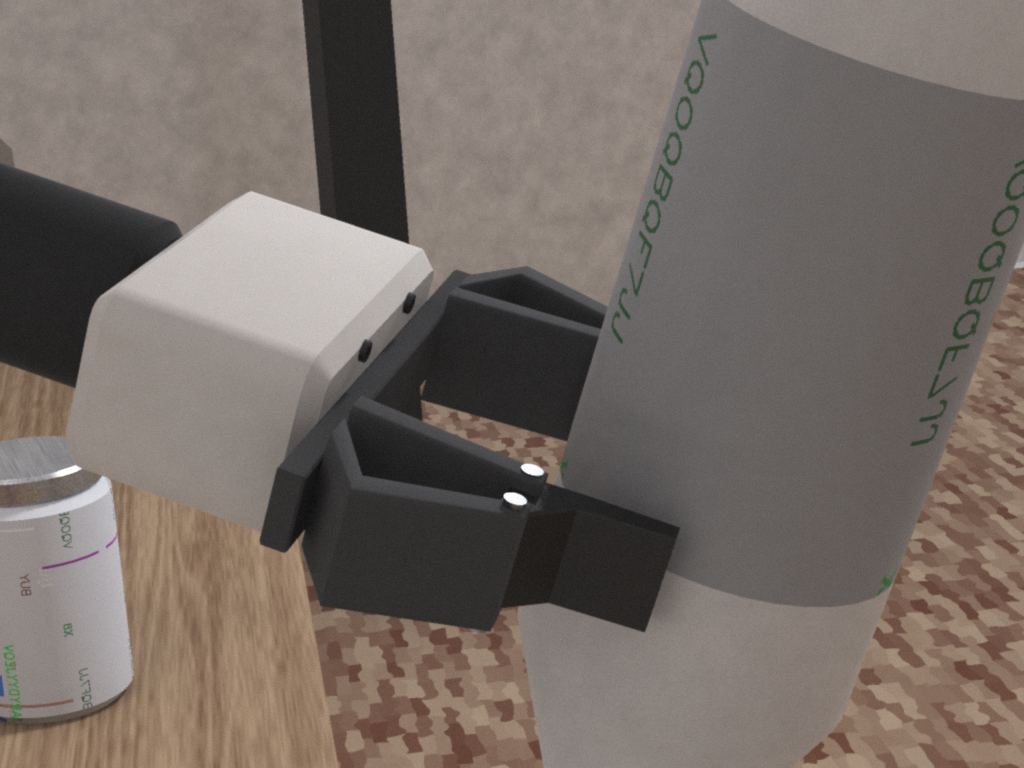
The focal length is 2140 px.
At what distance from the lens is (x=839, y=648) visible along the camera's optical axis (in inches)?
17.46

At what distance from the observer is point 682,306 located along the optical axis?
1.368 ft

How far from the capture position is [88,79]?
15.010ft

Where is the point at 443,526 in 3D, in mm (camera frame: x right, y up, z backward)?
(-13, -27, -404)

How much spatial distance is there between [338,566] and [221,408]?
4.8 centimetres

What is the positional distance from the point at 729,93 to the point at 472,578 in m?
0.104

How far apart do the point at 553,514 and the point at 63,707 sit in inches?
29.10

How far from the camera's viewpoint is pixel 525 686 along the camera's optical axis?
3.278 metres

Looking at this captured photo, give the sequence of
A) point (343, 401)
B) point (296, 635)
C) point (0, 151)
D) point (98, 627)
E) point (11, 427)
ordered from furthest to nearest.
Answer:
point (11, 427) → point (296, 635) → point (98, 627) → point (0, 151) → point (343, 401)

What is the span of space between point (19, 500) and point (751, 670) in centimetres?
70.3

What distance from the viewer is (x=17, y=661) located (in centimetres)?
109.3

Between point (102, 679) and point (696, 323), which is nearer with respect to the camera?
point (696, 323)

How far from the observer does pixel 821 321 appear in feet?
1.329

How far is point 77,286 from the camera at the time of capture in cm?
46.0

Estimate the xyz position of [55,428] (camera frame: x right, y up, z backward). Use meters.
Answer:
(-0.352, -0.034, -1.649)

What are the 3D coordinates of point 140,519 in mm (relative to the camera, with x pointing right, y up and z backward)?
(-247, -90, -1422)

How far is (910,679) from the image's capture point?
10.548 feet

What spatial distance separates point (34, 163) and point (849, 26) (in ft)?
14.207

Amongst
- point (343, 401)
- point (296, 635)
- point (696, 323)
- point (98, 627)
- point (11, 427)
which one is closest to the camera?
point (696, 323)

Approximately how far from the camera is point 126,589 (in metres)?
1.294

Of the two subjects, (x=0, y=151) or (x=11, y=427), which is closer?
(x=0, y=151)

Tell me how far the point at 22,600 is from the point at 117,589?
55mm

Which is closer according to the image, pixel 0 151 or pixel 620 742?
pixel 620 742
